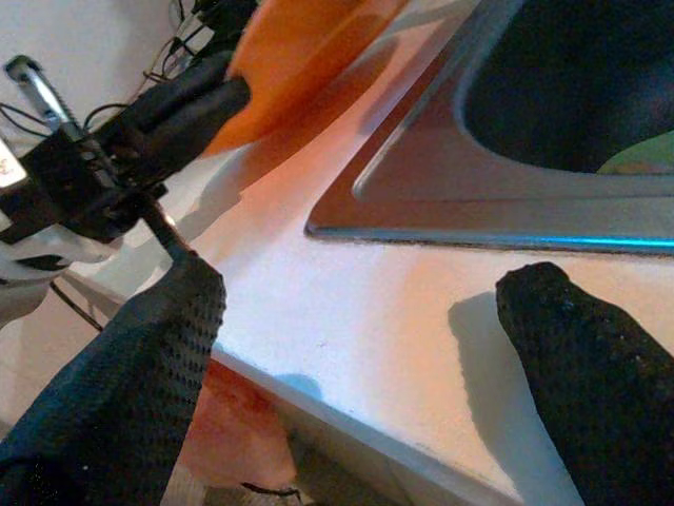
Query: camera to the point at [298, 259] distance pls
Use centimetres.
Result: 20 centimetres
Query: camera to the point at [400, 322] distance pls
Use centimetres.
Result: 14 centimetres
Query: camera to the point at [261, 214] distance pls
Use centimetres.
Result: 26 centimetres
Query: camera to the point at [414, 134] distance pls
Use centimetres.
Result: 22 centimetres
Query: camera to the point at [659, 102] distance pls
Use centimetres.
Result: 37 centimetres
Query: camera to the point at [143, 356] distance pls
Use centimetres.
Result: 6 centimetres
